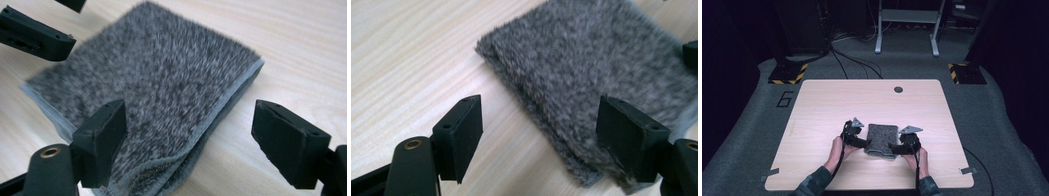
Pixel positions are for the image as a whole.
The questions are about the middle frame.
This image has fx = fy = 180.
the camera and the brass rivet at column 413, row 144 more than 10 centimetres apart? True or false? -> false
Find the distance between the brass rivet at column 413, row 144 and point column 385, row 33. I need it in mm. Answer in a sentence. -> The vector from the brass rivet at column 413, row 144 to point column 385, row 33 has a length of 152 millimetres.
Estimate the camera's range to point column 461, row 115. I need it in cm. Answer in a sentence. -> The depth of point column 461, row 115 is 7.7 centimetres.
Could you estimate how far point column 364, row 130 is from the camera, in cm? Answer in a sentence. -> Point column 364, row 130 appears at a camera distance of 12.8 centimetres.
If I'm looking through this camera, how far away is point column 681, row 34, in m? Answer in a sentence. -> Point column 681, row 34 appears at a camera distance of 0.186 metres.
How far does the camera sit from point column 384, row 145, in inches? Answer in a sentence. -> Point column 384, row 145 is at a depth of 4.9 inches.
